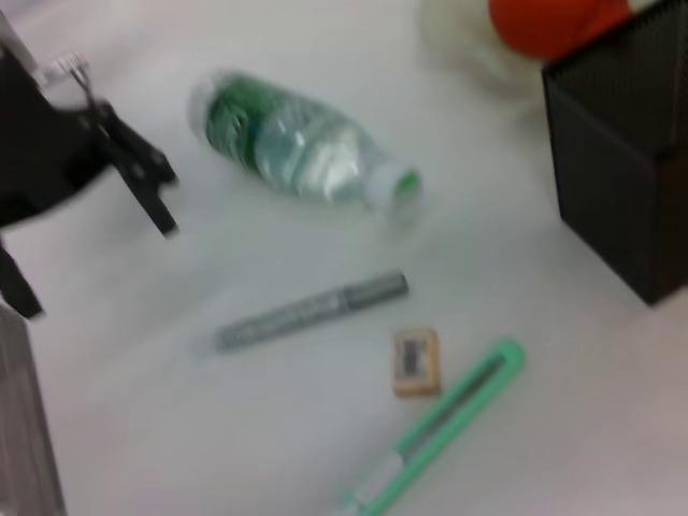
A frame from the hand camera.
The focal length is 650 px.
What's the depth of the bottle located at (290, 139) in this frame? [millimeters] Approximately 387 millimeters.
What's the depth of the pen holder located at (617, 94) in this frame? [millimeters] Approximately 253 millimeters.
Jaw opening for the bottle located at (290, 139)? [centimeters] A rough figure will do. About 6 centimeters across.
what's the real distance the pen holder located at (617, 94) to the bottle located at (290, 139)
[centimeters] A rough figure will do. 19 centimeters
